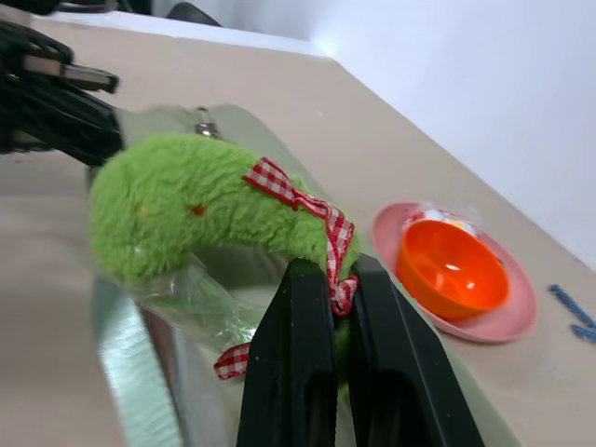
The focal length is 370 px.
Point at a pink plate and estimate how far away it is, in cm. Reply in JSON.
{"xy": [504, 325], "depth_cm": 37.8}
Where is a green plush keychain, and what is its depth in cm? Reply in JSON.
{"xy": [177, 195], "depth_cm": 8.4}
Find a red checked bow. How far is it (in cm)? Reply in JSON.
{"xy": [265, 176], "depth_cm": 8.9}
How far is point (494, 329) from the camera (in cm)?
37.0
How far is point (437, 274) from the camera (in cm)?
40.1
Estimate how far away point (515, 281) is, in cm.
42.9
